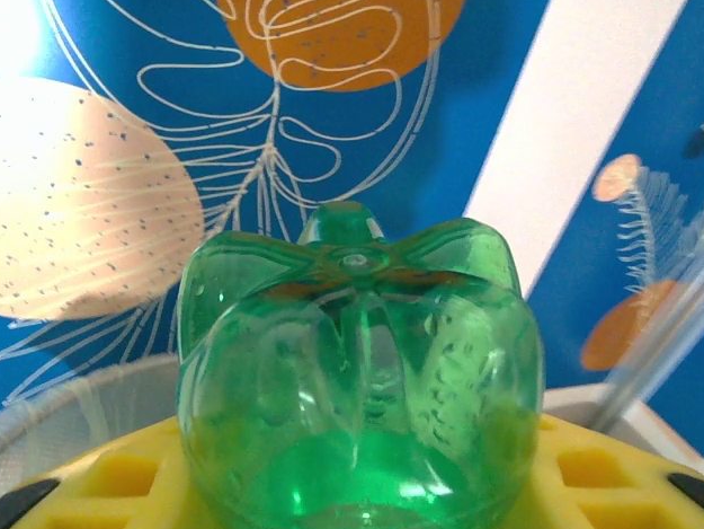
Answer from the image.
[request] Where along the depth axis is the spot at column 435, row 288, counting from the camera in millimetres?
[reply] Roughly 63 mm.
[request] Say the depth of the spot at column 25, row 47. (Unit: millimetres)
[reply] Roughly 230 mm.
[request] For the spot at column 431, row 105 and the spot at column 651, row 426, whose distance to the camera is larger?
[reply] The spot at column 651, row 426.
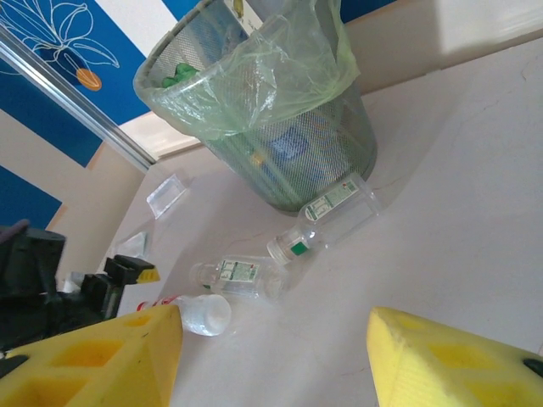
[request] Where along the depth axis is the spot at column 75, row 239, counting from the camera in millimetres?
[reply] Roughly 805 mm.
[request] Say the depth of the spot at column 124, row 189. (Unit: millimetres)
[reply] Roughly 937 mm.
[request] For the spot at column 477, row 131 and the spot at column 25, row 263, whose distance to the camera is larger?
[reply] The spot at column 477, row 131.
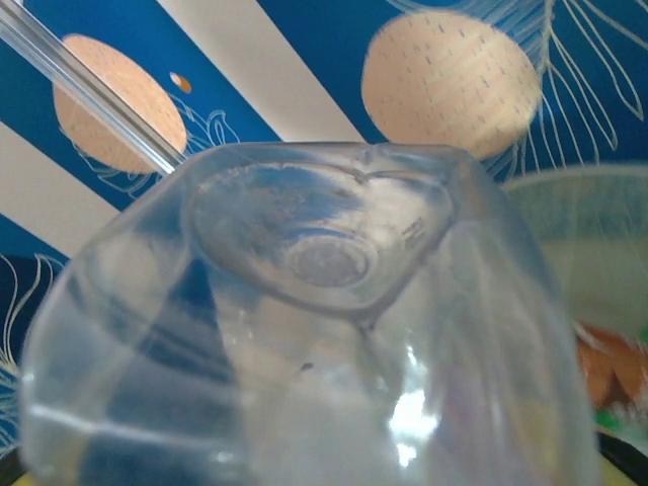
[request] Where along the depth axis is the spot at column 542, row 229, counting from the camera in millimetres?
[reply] Roughly 369 mm.
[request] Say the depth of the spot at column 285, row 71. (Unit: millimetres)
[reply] Roughly 449 mm.
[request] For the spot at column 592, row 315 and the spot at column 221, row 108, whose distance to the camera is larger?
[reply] The spot at column 221, row 108.
